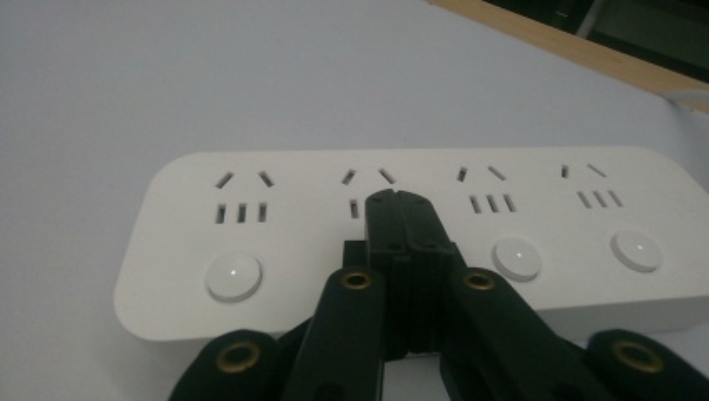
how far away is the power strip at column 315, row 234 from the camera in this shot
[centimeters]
The power strip at column 315, row 234 sits 11.3 cm from the camera.
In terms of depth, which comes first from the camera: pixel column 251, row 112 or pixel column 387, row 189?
Comparing how far pixel column 251, row 112 and pixel column 387, row 189 are from the camera, the nearer is pixel column 387, row 189.
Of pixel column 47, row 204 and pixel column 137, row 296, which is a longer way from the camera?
Ranking pixel column 47, row 204 and pixel column 137, row 296 by depth, the farther comes out as pixel column 47, row 204.
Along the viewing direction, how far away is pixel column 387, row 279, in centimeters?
The distance between the lens and pixel column 387, row 279 is 7.6 cm.
